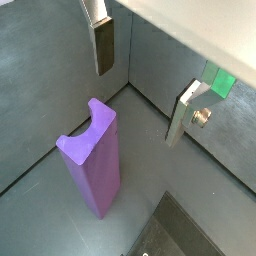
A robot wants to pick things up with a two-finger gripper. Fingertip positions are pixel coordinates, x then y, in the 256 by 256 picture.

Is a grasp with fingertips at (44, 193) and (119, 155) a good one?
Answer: No

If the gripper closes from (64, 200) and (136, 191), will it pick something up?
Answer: No

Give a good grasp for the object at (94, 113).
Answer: [[77, 130], [124, 160]]

